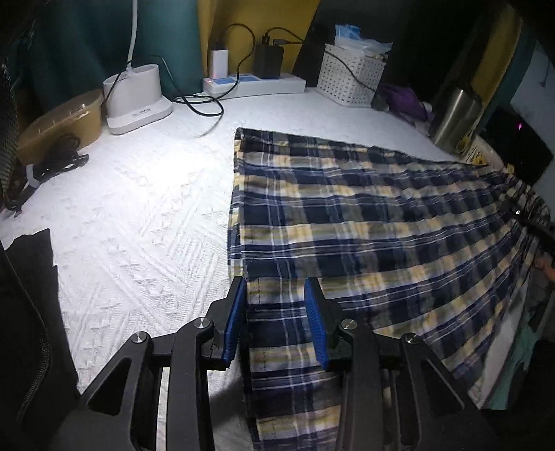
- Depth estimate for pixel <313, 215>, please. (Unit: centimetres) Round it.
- ~17 cm.
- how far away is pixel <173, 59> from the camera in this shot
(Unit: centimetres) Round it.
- ~22 cm.
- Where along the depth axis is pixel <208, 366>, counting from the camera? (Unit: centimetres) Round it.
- ~7 cm.
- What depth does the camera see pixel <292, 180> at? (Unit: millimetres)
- ~186 mm.
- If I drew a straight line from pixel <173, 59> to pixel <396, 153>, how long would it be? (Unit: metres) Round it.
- ~0.35 m.
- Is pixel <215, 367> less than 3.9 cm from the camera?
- No.
